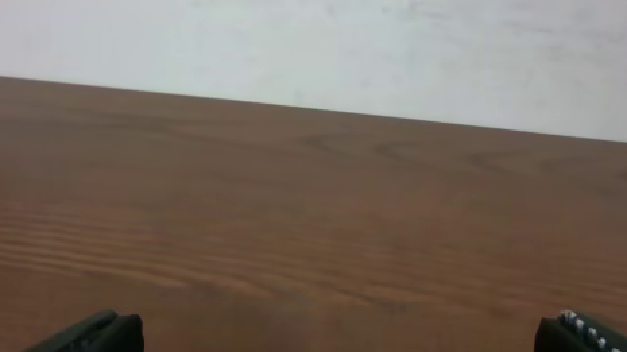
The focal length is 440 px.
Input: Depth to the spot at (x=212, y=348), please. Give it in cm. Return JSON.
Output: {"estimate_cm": 27.8}
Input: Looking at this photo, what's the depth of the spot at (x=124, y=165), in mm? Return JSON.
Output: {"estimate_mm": 456}
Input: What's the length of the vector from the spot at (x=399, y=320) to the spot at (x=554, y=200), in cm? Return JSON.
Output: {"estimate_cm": 26.1}
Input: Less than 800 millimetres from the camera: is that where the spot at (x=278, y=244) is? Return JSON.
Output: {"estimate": true}
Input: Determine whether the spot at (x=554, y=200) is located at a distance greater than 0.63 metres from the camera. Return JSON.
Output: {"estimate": false}
